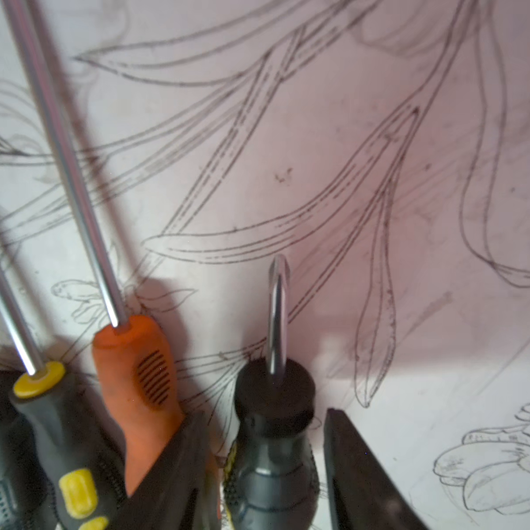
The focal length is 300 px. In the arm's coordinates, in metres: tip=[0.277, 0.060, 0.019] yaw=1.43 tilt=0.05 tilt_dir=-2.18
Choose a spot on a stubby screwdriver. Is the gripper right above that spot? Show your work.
Stubby screwdriver: pixel (273, 459)
Where the gripper would land: (267, 430)
Offset right in the image ≈ 0.002 m
Offset up in the image ≈ -0.002 m
Image right, in the arm's axes = (cos(yaw), sin(yaw)) = (cos(1.43), sin(1.43)) = (0.140, 0.990)
Image up, in the arm's axes = (-sin(yaw), cos(yaw)) = (-0.990, 0.140)
Move = offset right · image right + offset up · image up = 0.002 · (0.140, 0.990) + (-0.002) · (-0.990, 0.140) = (0.002, 0.002) m
Goal = tip + move = (0.277, 0.060) + (0.002, 0.002) = (0.279, 0.062) m
Distance to move = √(0.002² + 0.002²) = 0.003 m
Lined up (within 0.02 m)? 0.003 < 0.02, so yes
